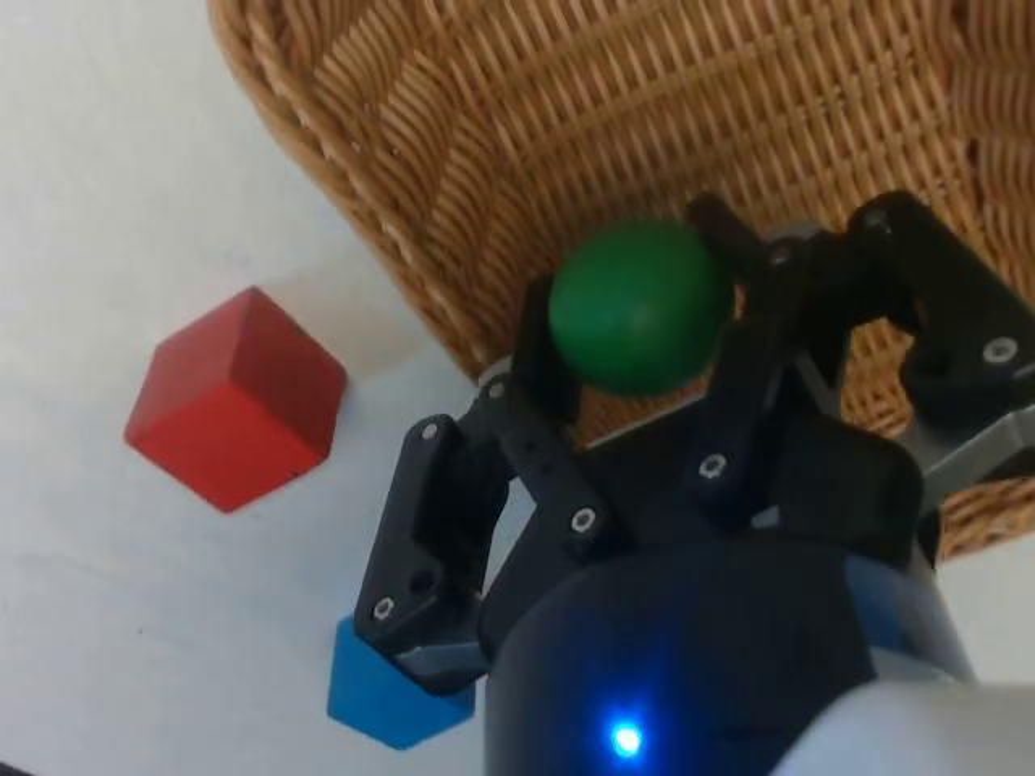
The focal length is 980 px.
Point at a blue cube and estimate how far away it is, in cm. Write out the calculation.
Location: (372, 699)
Edge pixels: (333, 663), (447, 728)
Apparent span = sqrt((447 - 333)^2 + (728 - 663)^2) = 131 px
Actual span: about 6.2 cm
Distance = focal length * actual span / apparent span = 980 * 6.2 / 131 = 46.4 cm
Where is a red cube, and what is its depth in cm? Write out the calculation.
Location: (235, 411)
Edge pixels: (173, 474), (306, 334)
Apparent span = sqrt((306 - 173)^2 + (474 - 334)^2) = 193 px
Actual span: about 6.7 cm
Distance = focal length * actual span / apparent span = 980 * 6.7 / 193 = 34.0 cm
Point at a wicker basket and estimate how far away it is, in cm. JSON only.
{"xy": [479, 133], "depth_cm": 29.0}
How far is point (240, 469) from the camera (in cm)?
33.9
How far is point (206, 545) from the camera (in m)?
0.446
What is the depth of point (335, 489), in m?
0.422
